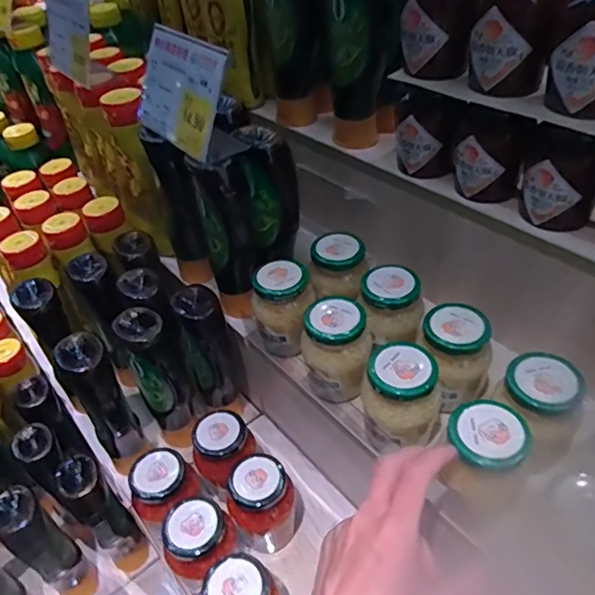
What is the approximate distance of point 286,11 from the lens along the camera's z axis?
24.00 inches

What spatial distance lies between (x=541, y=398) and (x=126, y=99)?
0.57 metres

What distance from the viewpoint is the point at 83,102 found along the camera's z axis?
2.282 feet

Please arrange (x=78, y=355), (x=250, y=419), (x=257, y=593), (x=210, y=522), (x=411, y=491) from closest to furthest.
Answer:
(x=411, y=491), (x=257, y=593), (x=210, y=522), (x=78, y=355), (x=250, y=419)

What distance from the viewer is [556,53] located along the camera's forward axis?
398 millimetres

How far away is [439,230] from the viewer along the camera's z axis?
0.57 meters

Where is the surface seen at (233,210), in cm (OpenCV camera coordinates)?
(-6.5, -8.8, 53.3)

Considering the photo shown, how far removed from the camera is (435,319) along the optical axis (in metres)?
0.49

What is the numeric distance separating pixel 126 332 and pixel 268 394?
230 mm

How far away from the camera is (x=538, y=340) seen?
1.831 ft

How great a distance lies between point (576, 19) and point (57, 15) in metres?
0.58

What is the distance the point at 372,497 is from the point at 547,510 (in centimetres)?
22.9

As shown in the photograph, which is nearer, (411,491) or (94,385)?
(411,491)

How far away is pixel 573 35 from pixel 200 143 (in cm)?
32.2

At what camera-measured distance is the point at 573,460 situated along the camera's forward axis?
47.7 cm

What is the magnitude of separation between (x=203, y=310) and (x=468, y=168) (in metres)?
0.32

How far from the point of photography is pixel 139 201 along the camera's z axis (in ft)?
2.41

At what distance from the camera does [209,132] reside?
1.638ft

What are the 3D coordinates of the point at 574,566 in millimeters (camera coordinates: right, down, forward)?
(244, 237, 468)

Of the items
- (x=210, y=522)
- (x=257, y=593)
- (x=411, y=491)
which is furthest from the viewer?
(x=210, y=522)

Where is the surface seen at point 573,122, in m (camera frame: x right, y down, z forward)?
(0.219, -0.138, 0.421)

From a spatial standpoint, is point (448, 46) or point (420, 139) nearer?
point (448, 46)

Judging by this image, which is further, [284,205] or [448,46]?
[284,205]
